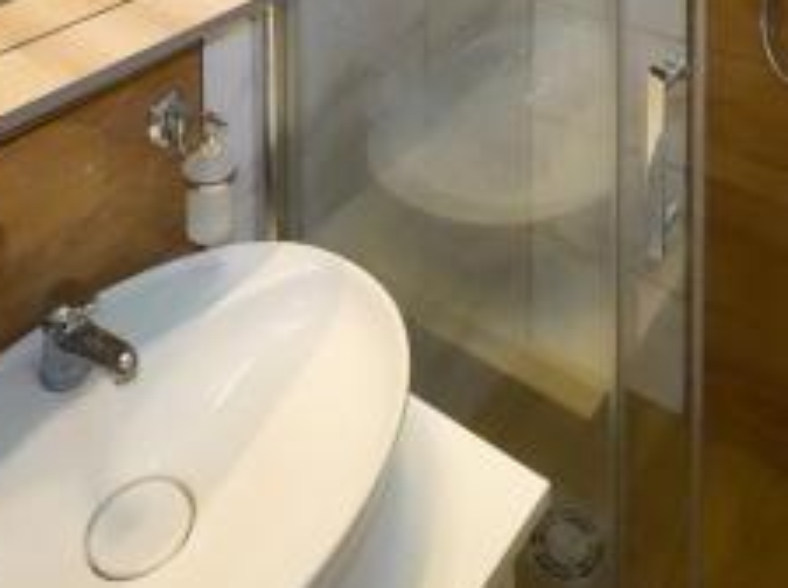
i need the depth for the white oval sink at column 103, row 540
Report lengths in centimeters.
121 centimeters.

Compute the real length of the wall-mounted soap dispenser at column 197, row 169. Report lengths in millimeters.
148 millimeters.

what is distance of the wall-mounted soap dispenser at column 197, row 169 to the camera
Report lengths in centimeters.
142 centimeters.

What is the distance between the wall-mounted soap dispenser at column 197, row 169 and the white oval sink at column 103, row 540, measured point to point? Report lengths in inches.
15 inches.

